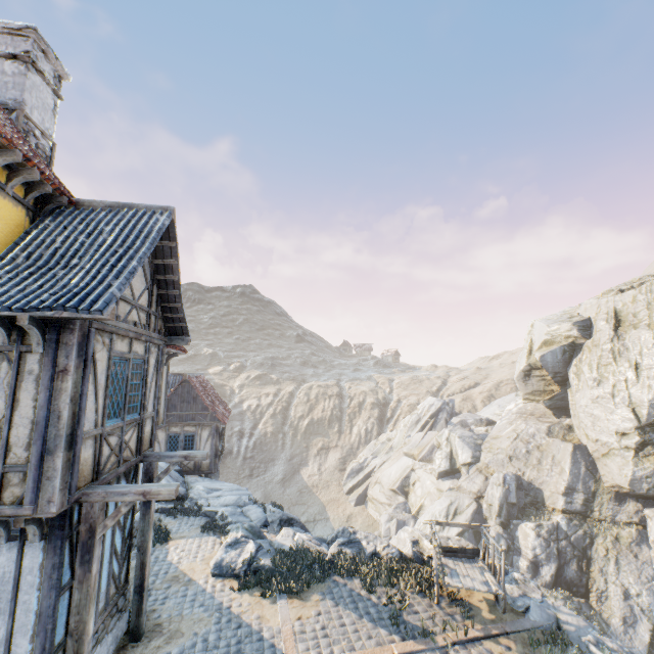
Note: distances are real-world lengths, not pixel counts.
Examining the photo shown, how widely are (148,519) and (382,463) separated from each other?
1432 inches

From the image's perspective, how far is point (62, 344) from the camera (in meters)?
5.30

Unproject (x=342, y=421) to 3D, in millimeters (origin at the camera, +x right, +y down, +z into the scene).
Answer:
(2585, 15429, 53375)

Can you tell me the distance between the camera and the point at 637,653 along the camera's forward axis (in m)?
17.0

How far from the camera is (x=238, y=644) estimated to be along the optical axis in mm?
7473

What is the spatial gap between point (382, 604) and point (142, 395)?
831 centimetres

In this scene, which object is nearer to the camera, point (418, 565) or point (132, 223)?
point (132, 223)

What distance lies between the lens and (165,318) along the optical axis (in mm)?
9367

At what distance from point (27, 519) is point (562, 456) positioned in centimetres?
3136

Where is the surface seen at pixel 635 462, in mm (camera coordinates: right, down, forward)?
(19330, 8495, 20516)

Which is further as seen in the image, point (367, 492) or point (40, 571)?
point (367, 492)

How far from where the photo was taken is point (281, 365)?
3132 inches

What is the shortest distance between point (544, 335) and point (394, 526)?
22.3m

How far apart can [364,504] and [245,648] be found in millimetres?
31578

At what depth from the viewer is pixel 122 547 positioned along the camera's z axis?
24.9 feet

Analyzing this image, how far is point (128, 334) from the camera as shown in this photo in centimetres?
704

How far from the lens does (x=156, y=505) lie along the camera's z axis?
48.1ft

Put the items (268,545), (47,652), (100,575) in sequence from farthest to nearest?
(268,545)
(100,575)
(47,652)

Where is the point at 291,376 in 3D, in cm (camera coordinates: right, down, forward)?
(-785, 1104, 7281)

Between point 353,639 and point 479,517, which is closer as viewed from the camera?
point 353,639

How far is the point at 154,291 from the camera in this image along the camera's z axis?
865 cm

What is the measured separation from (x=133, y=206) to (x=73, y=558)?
7.16 metres

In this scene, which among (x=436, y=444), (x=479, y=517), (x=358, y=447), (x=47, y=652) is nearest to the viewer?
(x=47, y=652)
